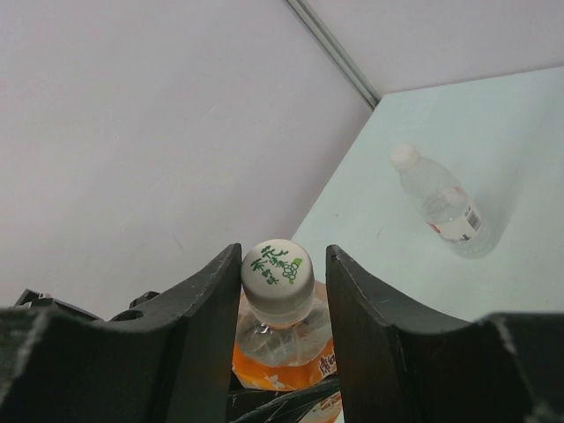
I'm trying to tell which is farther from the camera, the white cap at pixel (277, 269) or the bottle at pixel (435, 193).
The bottle.
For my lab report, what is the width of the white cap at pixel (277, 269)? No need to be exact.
1 inch.
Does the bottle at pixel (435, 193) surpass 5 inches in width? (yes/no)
No.
